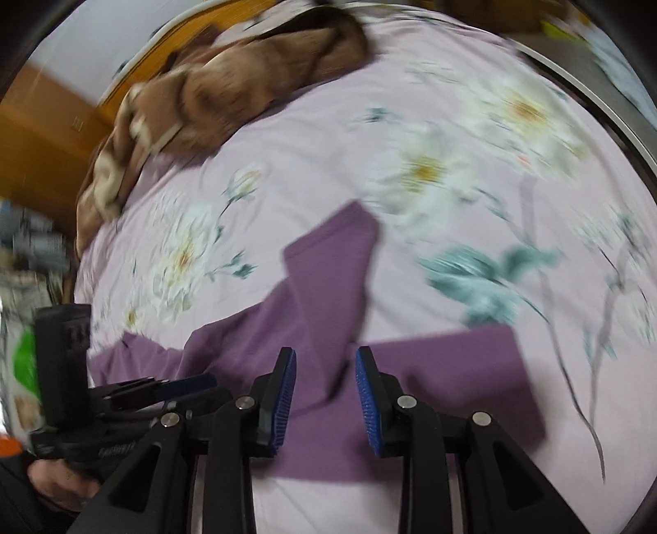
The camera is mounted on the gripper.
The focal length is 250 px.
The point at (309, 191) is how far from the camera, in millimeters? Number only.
283
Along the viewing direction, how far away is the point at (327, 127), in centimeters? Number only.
30.9
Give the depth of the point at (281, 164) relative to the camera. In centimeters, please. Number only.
32.0
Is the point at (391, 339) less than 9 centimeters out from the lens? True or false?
false
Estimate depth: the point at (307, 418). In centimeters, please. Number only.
20.0
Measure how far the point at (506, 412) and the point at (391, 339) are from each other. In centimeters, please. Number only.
11.5
